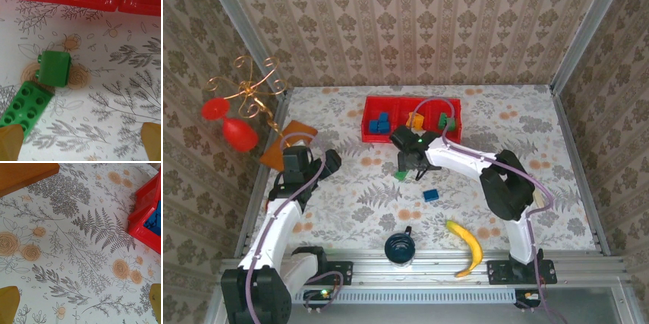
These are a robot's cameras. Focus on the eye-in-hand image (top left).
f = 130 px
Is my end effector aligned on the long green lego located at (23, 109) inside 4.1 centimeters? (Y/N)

N

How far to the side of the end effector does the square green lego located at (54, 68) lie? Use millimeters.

25 left

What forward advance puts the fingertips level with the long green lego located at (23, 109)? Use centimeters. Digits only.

3.5

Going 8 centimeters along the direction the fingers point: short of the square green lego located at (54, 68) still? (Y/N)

N

